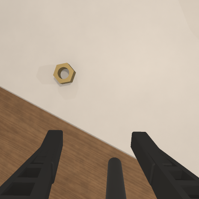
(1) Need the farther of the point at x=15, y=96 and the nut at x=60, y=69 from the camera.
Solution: the point at x=15, y=96
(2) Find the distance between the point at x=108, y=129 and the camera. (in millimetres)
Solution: 239 millimetres
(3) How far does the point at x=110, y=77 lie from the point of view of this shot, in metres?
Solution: 0.239 metres
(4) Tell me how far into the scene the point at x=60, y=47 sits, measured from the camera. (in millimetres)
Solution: 245 millimetres
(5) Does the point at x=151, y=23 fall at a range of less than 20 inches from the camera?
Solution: yes
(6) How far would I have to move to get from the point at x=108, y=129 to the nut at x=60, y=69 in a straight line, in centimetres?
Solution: 10.6 centimetres
